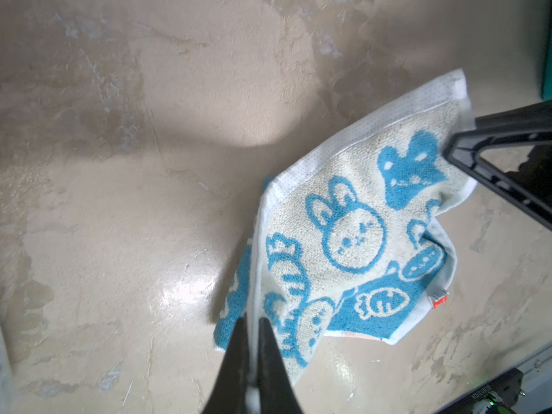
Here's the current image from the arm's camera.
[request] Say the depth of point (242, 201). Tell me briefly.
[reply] Maybe 18.3 cm.
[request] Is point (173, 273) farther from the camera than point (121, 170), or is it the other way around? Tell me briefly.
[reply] Point (173, 273), I'd say.
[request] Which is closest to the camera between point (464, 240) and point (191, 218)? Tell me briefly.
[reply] Point (191, 218) is closer to the camera.
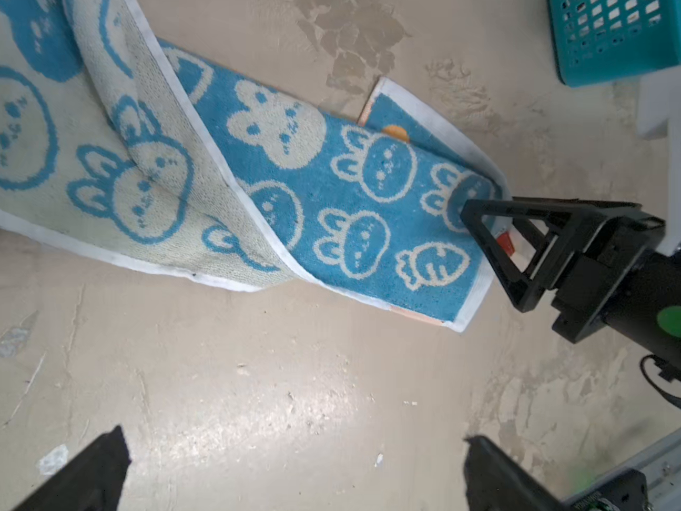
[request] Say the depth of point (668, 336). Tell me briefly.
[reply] Maybe 21.0 cm.
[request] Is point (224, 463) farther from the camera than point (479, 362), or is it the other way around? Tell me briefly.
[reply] Point (479, 362), I'd say.
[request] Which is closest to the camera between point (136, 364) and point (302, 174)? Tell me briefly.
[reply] Point (136, 364) is closer to the camera.
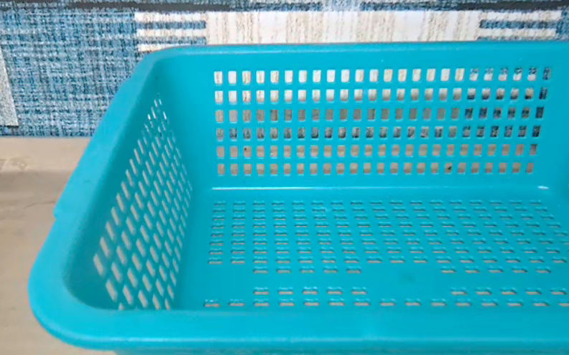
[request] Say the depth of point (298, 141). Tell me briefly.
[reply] Maybe 38.4 cm.
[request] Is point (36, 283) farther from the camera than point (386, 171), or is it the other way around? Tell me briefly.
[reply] Point (386, 171), I'd say.
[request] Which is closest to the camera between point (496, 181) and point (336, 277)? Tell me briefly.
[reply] Point (336, 277) is closer to the camera.
